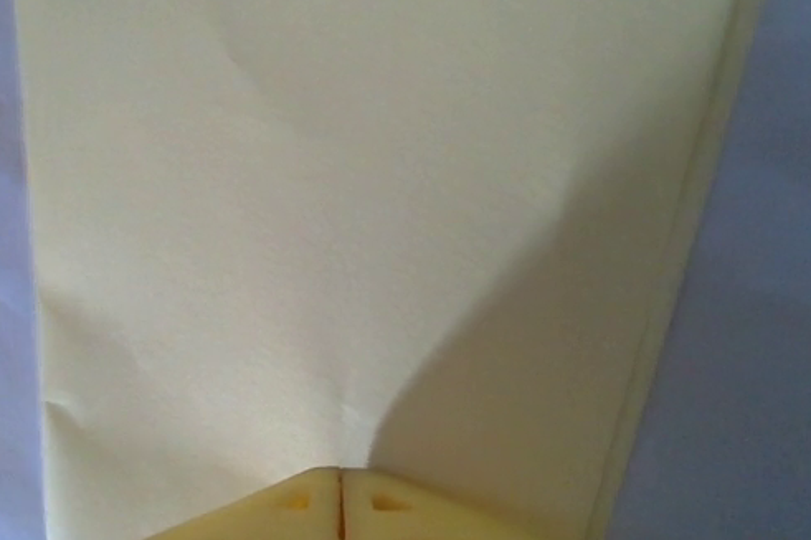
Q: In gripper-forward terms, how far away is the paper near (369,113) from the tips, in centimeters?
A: 0.7 centimeters
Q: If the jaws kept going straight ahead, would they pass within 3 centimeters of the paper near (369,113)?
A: no
